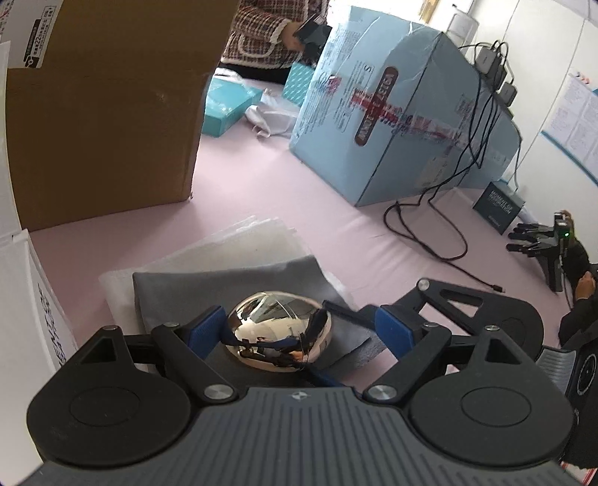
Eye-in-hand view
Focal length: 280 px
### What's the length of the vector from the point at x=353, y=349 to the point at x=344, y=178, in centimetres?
Estimated: 26.2 centimetres.

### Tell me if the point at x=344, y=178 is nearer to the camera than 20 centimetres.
no

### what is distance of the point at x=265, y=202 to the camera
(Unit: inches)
Somewhere near 13.1 inches.

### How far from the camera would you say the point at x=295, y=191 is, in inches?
Approximately 14.8 inches.

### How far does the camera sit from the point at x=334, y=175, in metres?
Approximately 0.408 metres.

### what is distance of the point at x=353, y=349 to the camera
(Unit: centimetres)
The point at x=353, y=349 sits about 20.6 centimetres away.

